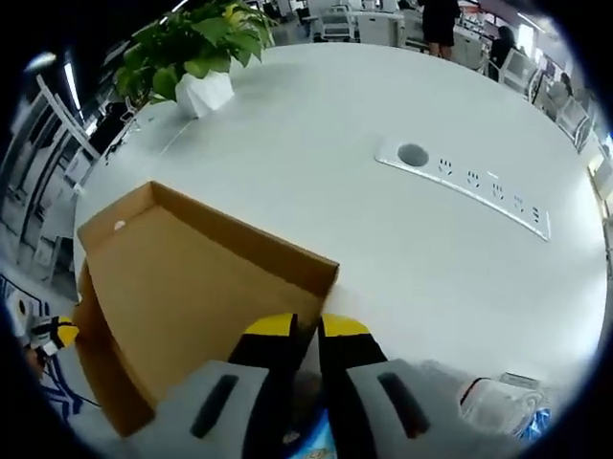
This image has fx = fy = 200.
Point column 256, row 250 vs point column 347, row 73: is the first one nearer the camera? yep
Which one is closer up, point column 324, row 181 or point column 306, row 80? Tell me briefly. point column 324, row 181
Which is nearer to the camera, would you say: point column 215, row 191 or point column 167, row 123? Tell me briefly. That would be point column 215, row 191.
Q: distance between point column 215, row 191 and point column 256, row 250? (Unit: cm) Tell me briefly. Estimated: 14.0 cm.
what is distance between point column 347, row 73 and point column 324, row 181
(Unit: cm) Tell me briefly. It comes to 33.2 cm.
